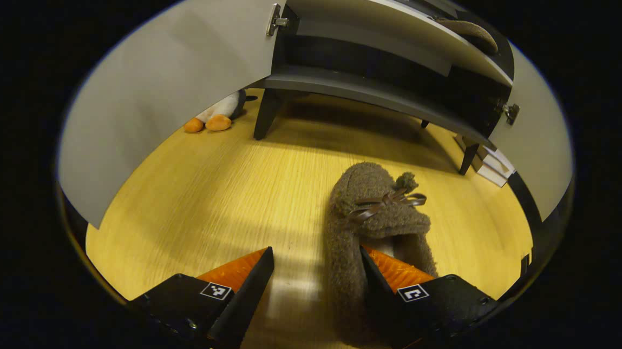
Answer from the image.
Relative to the camera, is the penguin soft toy @ (218,114) nearer than the spot at (454,247)? Answer: No
Quick one: the spot at (290,150) or the spot at (442,228), which is farther out from the camera? Answer: spot at (290,150)
How far is the spot at (194,242) from me, looking through this camera? [inches] Number only. Answer: 5.9
